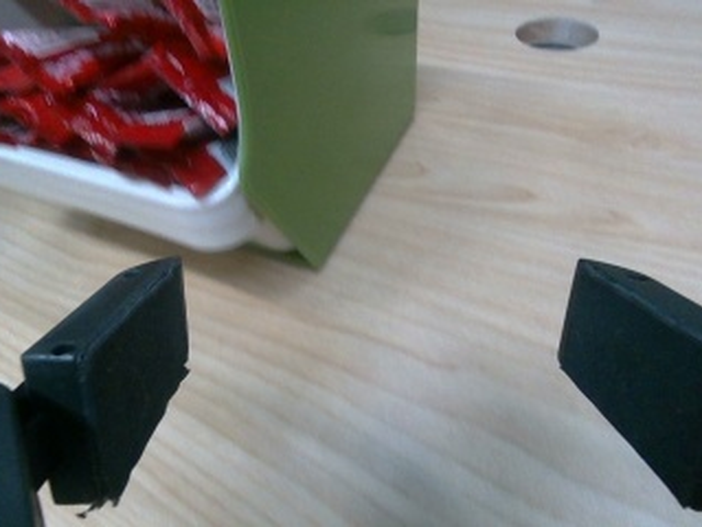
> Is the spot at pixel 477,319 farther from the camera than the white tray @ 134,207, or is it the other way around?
spot at pixel 477,319
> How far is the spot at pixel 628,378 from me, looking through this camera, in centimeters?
8.2
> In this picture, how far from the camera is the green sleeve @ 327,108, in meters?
0.158
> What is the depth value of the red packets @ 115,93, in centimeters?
13.7
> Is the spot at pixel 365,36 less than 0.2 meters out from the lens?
Yes.
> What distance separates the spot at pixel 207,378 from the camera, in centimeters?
16.2
